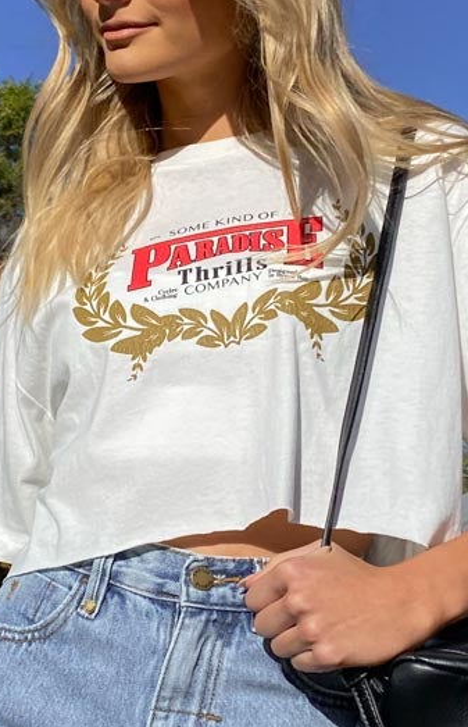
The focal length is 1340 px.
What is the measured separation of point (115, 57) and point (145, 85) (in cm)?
16

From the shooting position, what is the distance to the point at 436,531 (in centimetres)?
133

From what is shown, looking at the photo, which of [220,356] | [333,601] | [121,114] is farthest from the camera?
[121,114]

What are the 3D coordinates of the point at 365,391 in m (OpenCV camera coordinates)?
(0.13, 0.03, 1.37)

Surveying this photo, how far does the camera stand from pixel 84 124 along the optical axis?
69.8 inches

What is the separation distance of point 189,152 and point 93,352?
0.30 m

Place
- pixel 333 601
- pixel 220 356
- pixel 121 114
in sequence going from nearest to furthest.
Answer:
pixel 333 601 → pixel 220 356 → pixel 121 114

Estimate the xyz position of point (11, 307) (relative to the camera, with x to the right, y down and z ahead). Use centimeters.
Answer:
(-28, -7, 168)

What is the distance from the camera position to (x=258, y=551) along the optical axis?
1.36 m

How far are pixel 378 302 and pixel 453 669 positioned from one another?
398 mm

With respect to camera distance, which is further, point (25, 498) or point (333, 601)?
point (25, 498)

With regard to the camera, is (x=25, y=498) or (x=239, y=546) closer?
(x=239, y=546)

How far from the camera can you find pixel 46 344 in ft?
5.27

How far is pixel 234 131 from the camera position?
1638 mm

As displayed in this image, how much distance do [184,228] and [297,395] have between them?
286 mm

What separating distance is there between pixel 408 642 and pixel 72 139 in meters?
0.87

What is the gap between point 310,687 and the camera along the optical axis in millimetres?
1240

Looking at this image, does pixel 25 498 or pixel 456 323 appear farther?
pixel 25 498

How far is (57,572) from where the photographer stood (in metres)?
1.41

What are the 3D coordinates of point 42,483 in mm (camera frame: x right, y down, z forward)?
(-237, 147, 1645)

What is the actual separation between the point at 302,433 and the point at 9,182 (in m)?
7.59

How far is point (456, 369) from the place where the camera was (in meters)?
1.36

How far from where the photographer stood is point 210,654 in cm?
128
